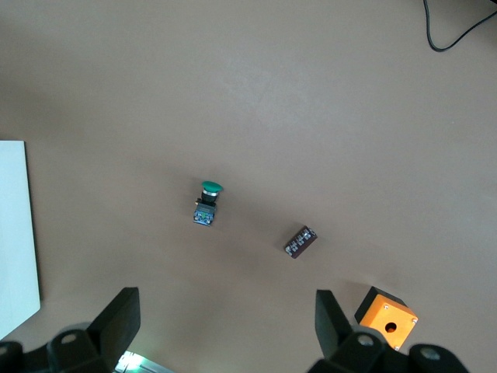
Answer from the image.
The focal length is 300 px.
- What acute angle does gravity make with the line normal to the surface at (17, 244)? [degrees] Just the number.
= 88
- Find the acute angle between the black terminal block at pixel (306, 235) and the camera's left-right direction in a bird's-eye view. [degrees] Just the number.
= 47
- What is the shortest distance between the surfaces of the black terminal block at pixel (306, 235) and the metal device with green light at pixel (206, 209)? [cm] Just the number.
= 14.7
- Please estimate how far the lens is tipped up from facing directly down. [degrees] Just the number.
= 10
